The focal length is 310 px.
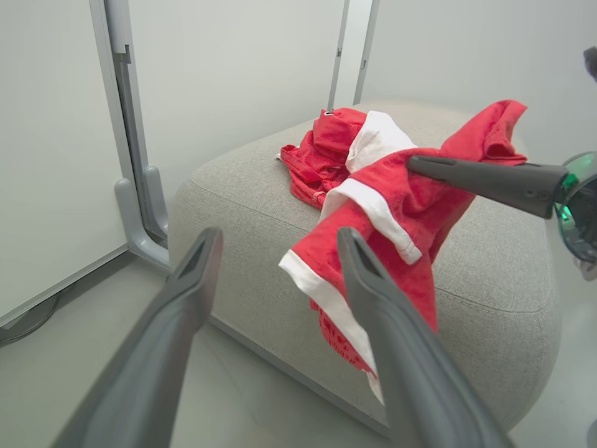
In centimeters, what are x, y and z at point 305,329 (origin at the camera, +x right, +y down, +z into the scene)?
(0.9, 13.8, 40.3)

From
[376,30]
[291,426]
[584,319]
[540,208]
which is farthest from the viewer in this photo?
[376,30]

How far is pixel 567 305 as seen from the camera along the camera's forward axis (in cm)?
78.1

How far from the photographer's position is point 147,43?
58.4cm

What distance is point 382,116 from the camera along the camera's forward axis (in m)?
0.414

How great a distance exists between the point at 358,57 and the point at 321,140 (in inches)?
43.99

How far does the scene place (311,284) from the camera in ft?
0.555

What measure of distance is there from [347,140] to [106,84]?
0.471 m

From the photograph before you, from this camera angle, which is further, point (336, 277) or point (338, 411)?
point (338, 411)

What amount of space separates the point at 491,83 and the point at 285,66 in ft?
2.379

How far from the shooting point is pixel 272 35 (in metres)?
0.916

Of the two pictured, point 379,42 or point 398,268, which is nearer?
point 398,268

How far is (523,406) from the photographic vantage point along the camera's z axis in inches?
12.47

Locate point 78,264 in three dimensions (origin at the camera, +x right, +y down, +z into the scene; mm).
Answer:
(-460, 84, 612)

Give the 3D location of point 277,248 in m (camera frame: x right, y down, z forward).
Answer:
(-0.027, 0.031, 0.387)

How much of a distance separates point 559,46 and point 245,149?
1.058m

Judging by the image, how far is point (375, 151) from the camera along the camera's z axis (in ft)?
1.306

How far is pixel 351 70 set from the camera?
1348 mm

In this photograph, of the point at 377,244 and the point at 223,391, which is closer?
the point at 377,244

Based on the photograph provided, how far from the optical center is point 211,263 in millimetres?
88

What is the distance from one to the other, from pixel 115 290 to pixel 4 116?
41.9 cm

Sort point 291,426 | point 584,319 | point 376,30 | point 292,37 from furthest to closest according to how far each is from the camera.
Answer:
1. point 376,30
2. point 292,37
3. point 584,319
4. point 291,426

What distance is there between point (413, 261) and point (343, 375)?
26.6cm
